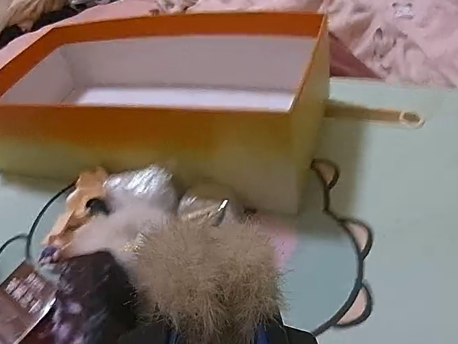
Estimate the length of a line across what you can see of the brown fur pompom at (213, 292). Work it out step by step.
True size ≈ 3.7 cm
Edge pixels: (145, 310), (279, 276)
Size in the image = sqrt((279 - 145)^2 + (310 - 276)^2) = 138 px
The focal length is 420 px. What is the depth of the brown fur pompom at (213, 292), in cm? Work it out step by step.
Distance from the camera = focal length * true size / size in the image = 420 * 3.7 / 138 = 11.3 cm
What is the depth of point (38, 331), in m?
0.176
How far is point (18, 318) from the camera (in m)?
0.179
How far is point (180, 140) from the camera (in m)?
0.211
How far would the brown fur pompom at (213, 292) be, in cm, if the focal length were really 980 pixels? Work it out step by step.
Distance from the camera = focal length * true size / size in the image = 980 * 3.7 / 138 = 26.3 cm
